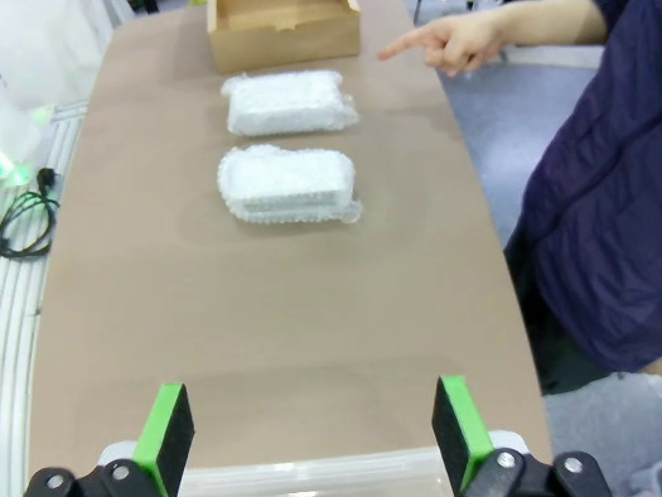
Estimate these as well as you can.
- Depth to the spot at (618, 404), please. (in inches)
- The camera is 51.3 in from the spot at (618, 404).
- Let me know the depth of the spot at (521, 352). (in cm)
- It's 48.1 cm away.
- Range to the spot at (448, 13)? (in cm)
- I'd estimate 236.4 cm.
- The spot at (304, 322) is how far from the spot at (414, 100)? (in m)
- About 0.389 m, straight-line.
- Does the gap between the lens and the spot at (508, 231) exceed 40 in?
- yes
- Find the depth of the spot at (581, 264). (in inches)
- I'd say 20.5 in.
